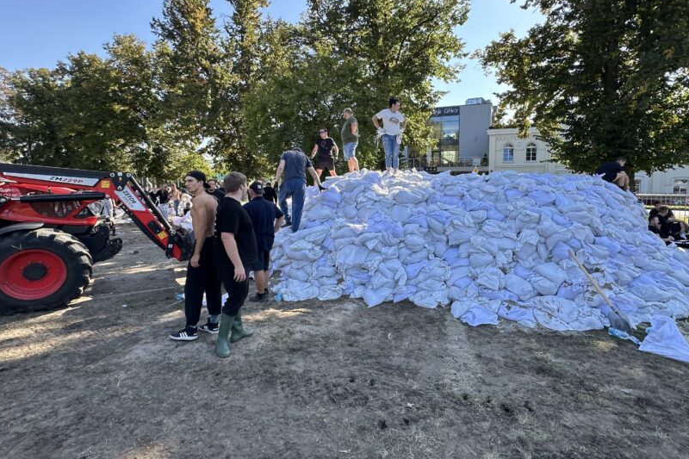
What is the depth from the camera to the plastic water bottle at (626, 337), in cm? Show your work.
Opposite edges: (608, 330), (640, 342)
Physical span across the line of sight ~ 40.3 cm
Span in pixels = sqrt((640 - 608)**2 + (342 - 330)**2) = 34 px
Focal length ~ 350 px
Distance = focal length * physical span / span in pixels = 350 * 40.3 / 34 = 414.9 cm
